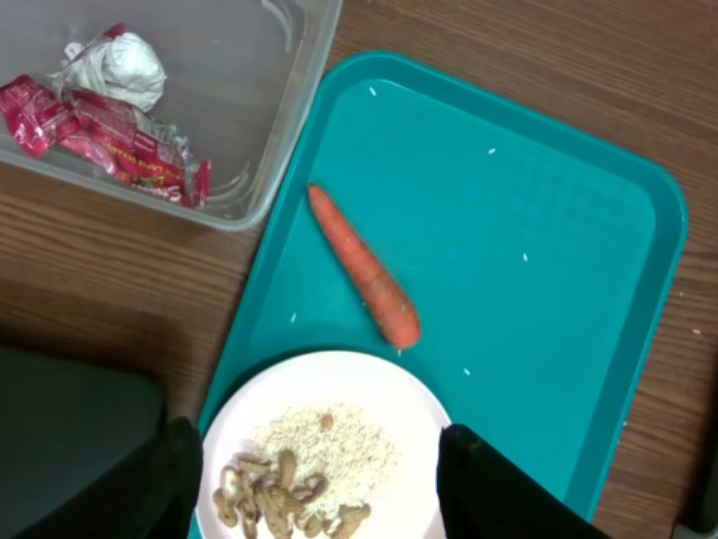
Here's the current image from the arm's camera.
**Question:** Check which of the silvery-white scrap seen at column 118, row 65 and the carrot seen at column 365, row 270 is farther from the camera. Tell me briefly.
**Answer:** It would be the carrot.

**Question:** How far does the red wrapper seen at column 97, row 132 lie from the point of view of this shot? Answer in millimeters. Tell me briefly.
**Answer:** The depth is 283 mm.

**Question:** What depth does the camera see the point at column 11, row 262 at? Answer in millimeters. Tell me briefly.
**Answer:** About 305 mm from the camera.

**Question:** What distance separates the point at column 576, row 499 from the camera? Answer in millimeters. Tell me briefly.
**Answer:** Somewhere near 386 mm.

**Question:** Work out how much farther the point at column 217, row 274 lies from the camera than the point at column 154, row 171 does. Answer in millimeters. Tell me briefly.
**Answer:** 46 mm behind.

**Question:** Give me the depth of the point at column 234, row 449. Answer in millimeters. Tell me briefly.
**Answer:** 328 mm from the camera.

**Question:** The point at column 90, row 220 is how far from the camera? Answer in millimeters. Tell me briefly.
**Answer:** 315 mm from the camera.

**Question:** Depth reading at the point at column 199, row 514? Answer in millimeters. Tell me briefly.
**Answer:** I'd estimate 318 mm.

